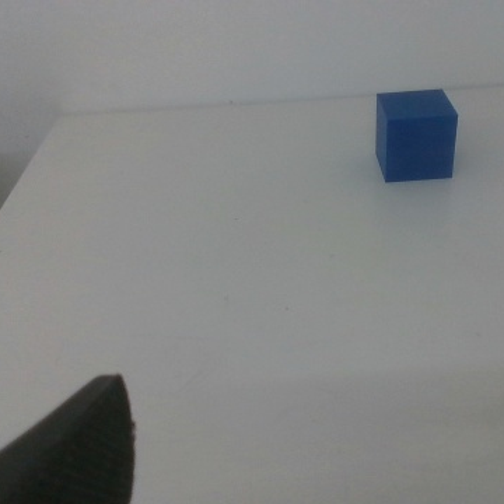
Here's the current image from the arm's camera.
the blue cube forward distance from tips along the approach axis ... 13.7 in
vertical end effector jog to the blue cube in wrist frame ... 0.2 in up
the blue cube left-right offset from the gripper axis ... 2.8 in right
